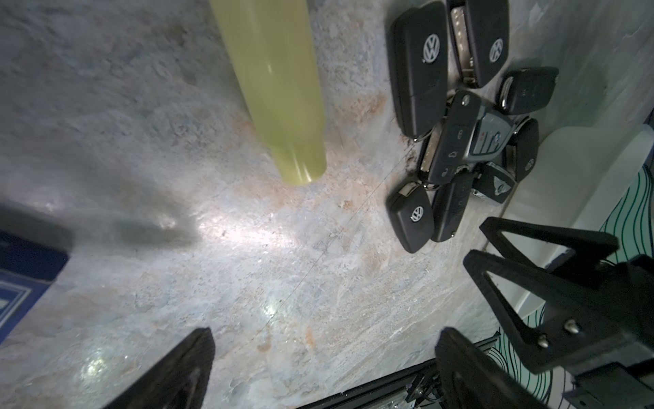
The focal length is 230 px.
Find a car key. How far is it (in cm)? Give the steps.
Location: (528, 84)
Edges: (526, 68), (530, 112)
Apparent size = √((530 - 526)² + (112 - 68)²) = 44 px
True size ≈ 3.6 cm
Distance = focal length × true size / apparent size = 230 × 3.6 / 44 = 18.8 cm
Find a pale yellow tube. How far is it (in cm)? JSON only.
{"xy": [264, 27], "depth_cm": 7.2}
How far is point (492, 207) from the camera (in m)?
0.28
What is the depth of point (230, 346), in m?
0.16
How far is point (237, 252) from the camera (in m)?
0.13
